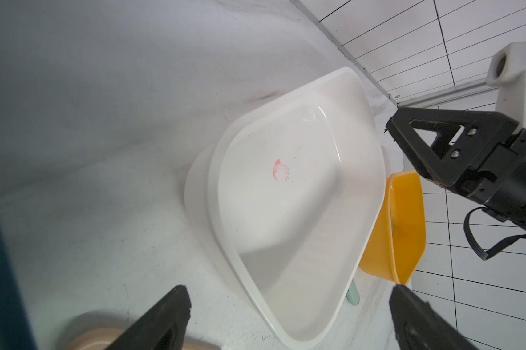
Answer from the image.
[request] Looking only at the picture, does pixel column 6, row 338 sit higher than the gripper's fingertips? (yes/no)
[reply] No
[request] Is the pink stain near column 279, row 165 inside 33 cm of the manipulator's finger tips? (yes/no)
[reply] Yes
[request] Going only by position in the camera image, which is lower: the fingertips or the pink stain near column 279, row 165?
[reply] The fingertips
